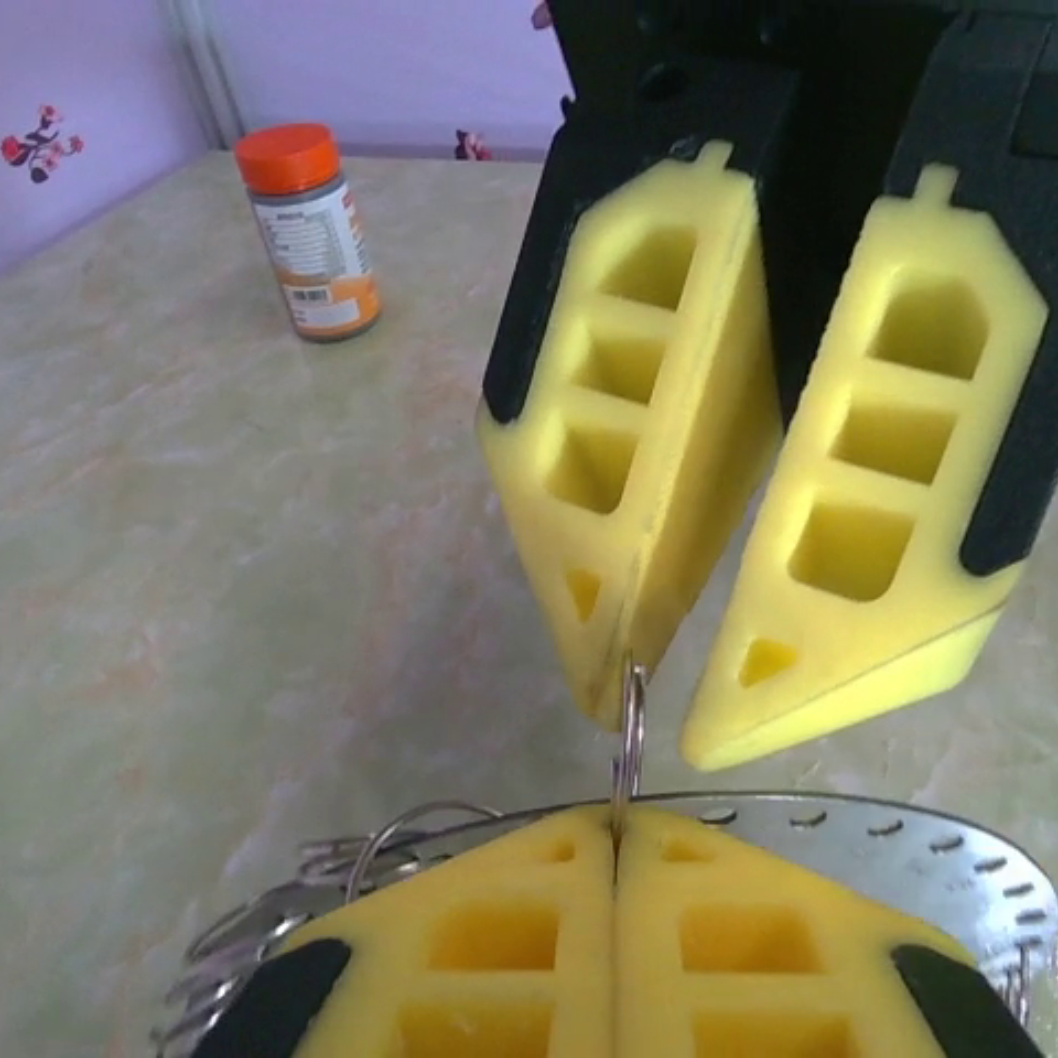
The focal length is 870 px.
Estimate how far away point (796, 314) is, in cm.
13.0
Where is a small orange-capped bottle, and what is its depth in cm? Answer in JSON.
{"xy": [289, 164], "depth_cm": 44.2}
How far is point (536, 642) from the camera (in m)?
0.33
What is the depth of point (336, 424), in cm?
44.8
